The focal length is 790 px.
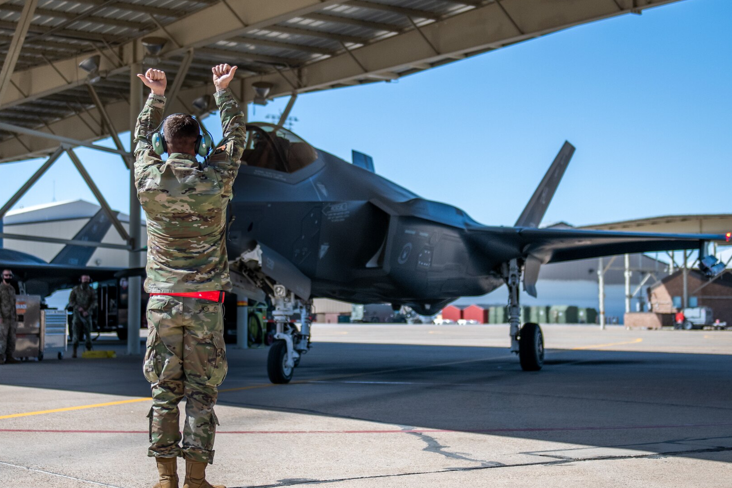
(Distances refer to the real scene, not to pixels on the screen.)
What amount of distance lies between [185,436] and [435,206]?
29.1 feet

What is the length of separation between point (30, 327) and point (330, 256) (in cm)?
807

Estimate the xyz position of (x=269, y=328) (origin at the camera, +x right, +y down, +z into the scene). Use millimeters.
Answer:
(-2837, 2474, 23316)

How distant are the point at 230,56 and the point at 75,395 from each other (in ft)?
41.4

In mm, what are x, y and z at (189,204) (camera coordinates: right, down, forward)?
(-953, -213, 4237)

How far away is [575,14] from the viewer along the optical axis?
15.2m

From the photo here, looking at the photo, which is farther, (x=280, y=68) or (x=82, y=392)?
(x=280, y=68)

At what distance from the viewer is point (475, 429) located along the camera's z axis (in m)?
6.77

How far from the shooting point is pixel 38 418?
7.21m

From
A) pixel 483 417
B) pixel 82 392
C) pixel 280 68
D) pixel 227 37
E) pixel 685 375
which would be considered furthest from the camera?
pixel 280 68

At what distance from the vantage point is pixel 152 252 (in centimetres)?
436

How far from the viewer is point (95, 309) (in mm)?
25754

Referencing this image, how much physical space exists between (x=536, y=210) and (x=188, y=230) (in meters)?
14.8

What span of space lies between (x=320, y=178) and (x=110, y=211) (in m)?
10.4

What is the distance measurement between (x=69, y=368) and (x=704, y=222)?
34536 millimetres

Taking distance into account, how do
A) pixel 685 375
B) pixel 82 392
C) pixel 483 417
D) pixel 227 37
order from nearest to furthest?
pixel 483 417
pixel 82 392
pixel 685 375
pixel 227 37

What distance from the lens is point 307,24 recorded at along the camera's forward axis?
1821 cm

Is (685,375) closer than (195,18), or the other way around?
(685,375)

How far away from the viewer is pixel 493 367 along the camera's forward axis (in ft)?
48.3

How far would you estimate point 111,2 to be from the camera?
53.6 feet

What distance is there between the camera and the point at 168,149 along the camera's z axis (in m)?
4.44

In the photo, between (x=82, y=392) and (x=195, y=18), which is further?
(x=195, y=18)

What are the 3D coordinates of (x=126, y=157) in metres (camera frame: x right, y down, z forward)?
(-5.69, -2.06, 18.57)
